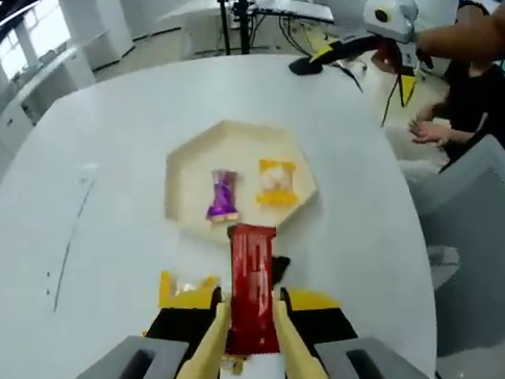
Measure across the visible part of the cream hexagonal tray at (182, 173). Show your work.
Physical size ≈ 20.2 cm
Edges: (164, 198), (304, 157)
Size in the image = √((304 − 164)² + (198 − 157)²) = 146 px
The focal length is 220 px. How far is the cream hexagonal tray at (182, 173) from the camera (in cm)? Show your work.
Distance from the camera = focal length × physical size / size in the image = 220 × 20.2 / 146 = 30.4 cm
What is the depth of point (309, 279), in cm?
24.0
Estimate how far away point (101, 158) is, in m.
0.382
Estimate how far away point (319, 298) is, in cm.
8.9
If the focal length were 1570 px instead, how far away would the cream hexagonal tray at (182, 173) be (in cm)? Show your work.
Distance from the camera = focal length × physical size / size in the image = 1570 × 20.2 / 146 = 217.2 cm
